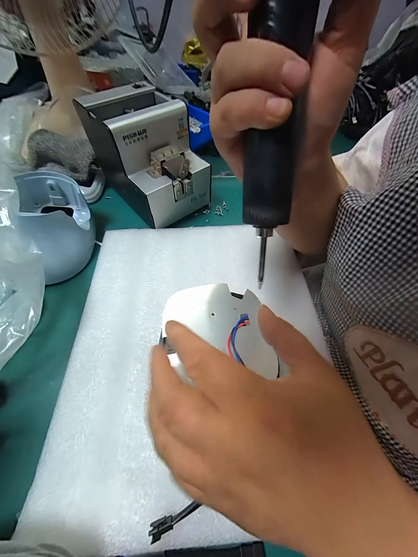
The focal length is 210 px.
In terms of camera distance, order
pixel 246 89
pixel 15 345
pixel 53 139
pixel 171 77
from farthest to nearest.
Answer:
pixel 171 77 > pixel 53 139 > pixel 15 345 > pixel 246 89

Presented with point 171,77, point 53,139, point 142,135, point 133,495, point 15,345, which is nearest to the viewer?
point 133,495

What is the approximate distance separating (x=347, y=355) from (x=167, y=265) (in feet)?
0.843

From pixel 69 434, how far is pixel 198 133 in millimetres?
536

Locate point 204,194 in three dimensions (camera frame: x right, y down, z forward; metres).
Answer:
(-0.007, -0.151, 0.375)

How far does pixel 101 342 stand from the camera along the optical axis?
25.6 centimetres

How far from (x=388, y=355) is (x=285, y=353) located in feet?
0.405

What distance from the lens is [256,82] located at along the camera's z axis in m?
0.107

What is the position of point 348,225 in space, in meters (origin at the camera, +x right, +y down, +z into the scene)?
(0.133, -0.050, 0.199)

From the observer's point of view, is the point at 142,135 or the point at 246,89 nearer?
the point at 246,89

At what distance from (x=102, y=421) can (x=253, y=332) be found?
18.0cm

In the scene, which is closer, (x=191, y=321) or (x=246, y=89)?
(x=246, y=89)

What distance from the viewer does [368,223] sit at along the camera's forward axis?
18.3 cm

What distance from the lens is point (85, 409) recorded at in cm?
22.0

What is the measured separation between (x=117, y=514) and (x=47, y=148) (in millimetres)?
527

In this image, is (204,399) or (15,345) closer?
(204,399)

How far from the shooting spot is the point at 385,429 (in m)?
0.199

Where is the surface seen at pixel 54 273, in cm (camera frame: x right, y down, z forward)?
(-22.3, -0.7, 30.1)

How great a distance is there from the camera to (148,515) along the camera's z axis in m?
0.176

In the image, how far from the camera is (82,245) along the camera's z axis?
0.327 metres

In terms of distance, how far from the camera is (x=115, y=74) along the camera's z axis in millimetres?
552

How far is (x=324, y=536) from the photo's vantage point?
0.096 m

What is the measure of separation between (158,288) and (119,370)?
11.3 centimetres
